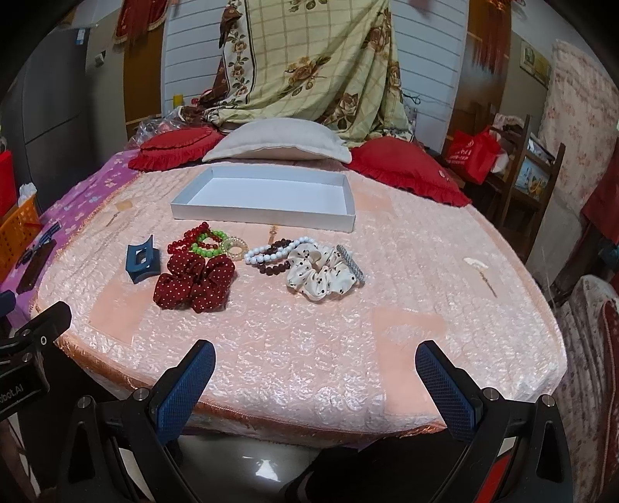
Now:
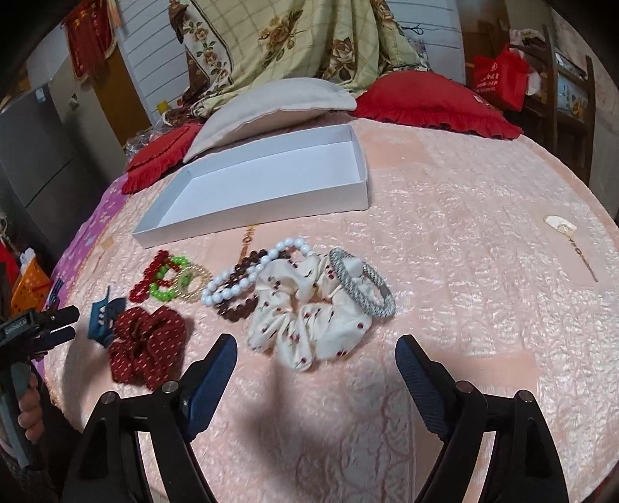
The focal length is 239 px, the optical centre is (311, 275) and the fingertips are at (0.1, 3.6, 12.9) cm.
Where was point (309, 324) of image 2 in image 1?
[326, 275]
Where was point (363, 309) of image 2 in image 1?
[354, 272]
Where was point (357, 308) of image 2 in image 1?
[351, 271]
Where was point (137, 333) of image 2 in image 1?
[191, 270]
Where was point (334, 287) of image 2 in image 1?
[338, 262]
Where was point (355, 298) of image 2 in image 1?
[351, 266]
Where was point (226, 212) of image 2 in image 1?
[257, 210]
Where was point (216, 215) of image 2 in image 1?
[248, 210]
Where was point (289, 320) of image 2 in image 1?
[314, 272]
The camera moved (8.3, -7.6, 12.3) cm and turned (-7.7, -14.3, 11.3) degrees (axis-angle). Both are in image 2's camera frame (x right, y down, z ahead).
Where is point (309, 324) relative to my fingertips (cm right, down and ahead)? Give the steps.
Same point in image 1: (326, 275)
Lens distortion: small
Without the rotation = (326, 275) rotated by (7.7, 14.3, -11.3) degrees = (385, 233)
Parallax in y = 233 - 324 = -91 px
Pixels from centre = 233 - 275 = -42 px
Depth = (focal length × move down - pixels from centre × move ahead) / parallax = (239 × (-7.6) - (-42) × 12.3) / (-91) = (-1816.4 - (-516.6)) / (-91) = -1299.8 / (-91) = 14.3 cm
Right of the camera = (x - centre x) × depth / focal length = (309 - 311) × 14.3 / 239 = -0.1 cm
Down from the camera = (y - centre y) × depth / focal length = (324 - 275) × 14.3 / 239 = 2.9 cm
From the fingertips = (right, down, depth) - fingertips = (-0.1, 2.9, 14.3) - (0.1, 3.6, 12.9) = (-0.2, -0.7, 1.4) cm
Between the fingers? maybe
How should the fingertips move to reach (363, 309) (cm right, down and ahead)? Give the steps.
Same point in image 1: (354, 272)
Lens distortion: small
Without the rotation = (354, 272) rotated by (7.7, 14.3, -11.3) degrees = (416, 223)
Parallax in y = 223 - 309 = -86 px
Pixels from centre = 223 - 275 = -52 px
Depth = (focal length × move down - pixels from centre × move ahead) / parallax = (239 × (-7.6) - (-52) × 12.3) / (-86) = (-1816.4 - (-639.6)) / (-86) = -1176.8 / (-86) = 13.7 cm
Right of the camera = (x - centre x) × depth / focal length = (363 - 311) × 13.7 / 239 = 3.0 cm
Down from the camera = (y - centre y) × depth / focal length = (309 - 275) × 13.7 / 239 = 1.9 cm
From the fingertips = (right, down, depth) - fingertips = (3.0, 1.9, 13.7) - (0.1, 3.6, 12.9) = (2.9, -1.7, 0.8) cm
Between the fingers? maybe
